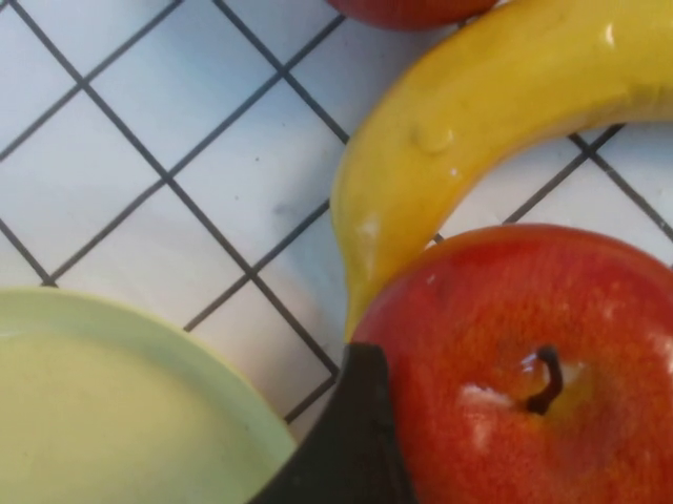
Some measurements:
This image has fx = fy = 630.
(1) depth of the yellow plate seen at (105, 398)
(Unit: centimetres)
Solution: 19.3 centimetres
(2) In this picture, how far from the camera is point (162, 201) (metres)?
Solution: 0.198 metres
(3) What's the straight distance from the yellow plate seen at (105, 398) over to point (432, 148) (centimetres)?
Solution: 12.2 centimetres
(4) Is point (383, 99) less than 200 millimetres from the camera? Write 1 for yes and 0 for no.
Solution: 1
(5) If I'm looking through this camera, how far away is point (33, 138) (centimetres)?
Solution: 20.6 centimetres
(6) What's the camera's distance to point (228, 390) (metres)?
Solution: 0.181 metres
